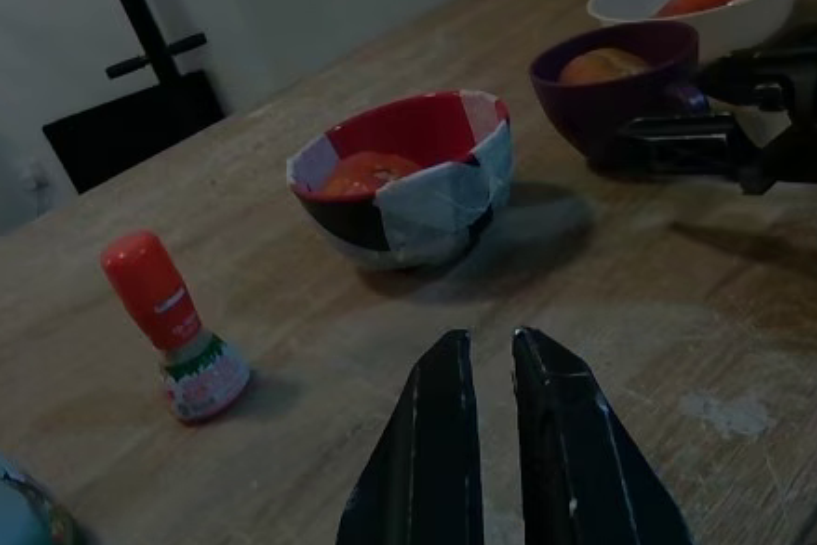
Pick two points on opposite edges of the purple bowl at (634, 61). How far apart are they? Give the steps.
Actual span: about 10.0 cm
Edges: (553, 124), (683, 24)
Apparent span = sqrt((683 - 553)^2 + (124 - 24)^2) = 164 px
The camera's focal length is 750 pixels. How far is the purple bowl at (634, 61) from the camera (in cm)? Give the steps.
Depth = focal length * actual span / apparent span = 750 * 10.0 / 164 = 45.7 cm
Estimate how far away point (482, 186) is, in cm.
37.9
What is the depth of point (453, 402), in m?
0.086
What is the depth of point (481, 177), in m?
0.376
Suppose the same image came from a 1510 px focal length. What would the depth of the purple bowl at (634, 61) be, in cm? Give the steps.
Depth = focal length * actual span / apparent span = 1510 * 10.0 / 164 = 92.1 cm
